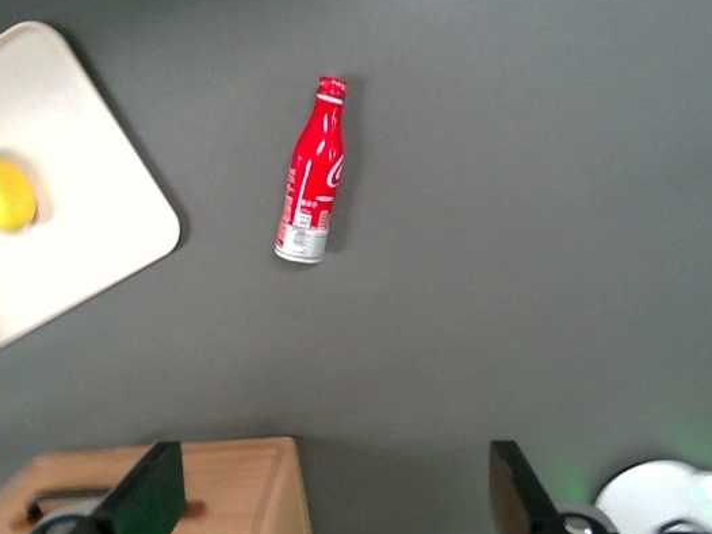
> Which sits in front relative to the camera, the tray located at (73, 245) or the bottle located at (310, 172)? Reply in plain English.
Looks like the bottle.
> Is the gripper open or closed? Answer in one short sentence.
The gripper is open.
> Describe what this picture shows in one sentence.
A red and silver Coca-Cola bottle lies on a dark grey surface, with part of a pale tray holding something yellow at the left, a wooden object at the lower left, a round white object at the lower right, and dark gripper fingers at the bottom edge.
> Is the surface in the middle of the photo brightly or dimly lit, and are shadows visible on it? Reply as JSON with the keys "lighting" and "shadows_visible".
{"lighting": "dim", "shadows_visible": true}
